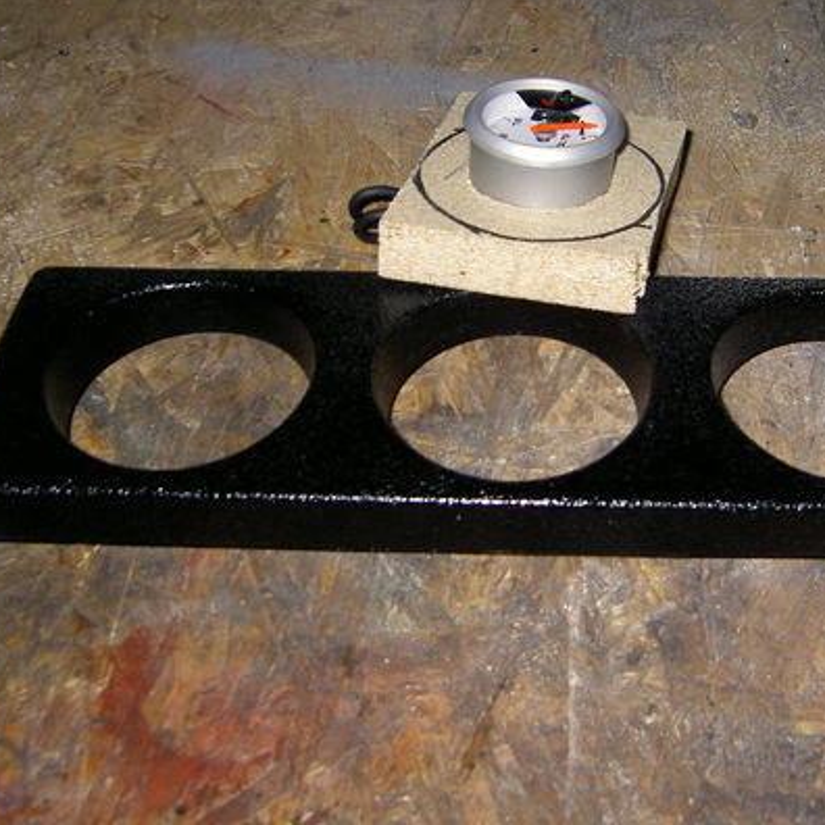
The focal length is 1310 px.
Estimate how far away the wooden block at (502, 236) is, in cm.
50.8
